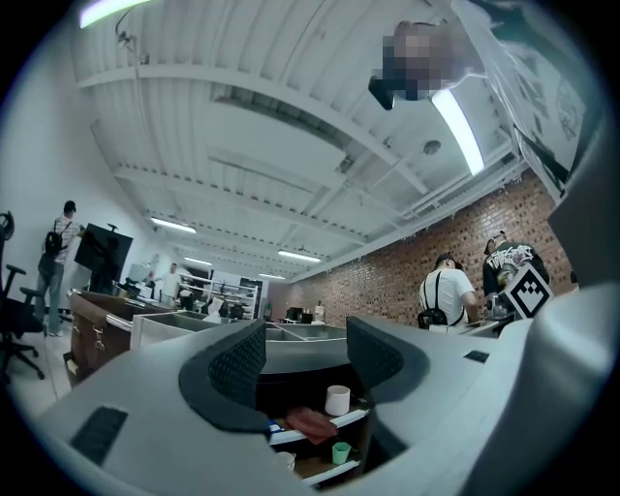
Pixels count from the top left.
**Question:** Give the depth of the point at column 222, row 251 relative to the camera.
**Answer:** approximately 4250 mm

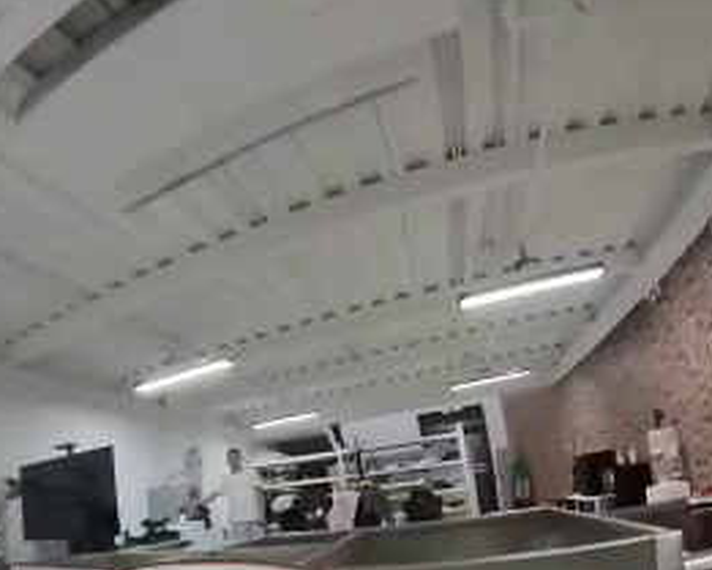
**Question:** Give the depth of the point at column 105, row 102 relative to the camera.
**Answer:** approximately 1382 mm

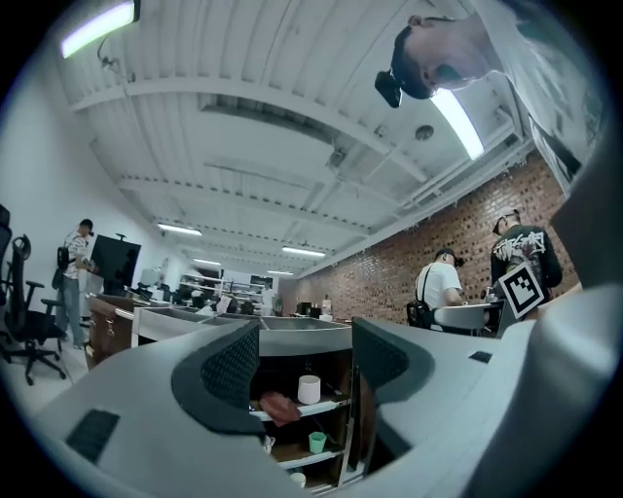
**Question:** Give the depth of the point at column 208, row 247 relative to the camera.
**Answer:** approximately 4144 mm

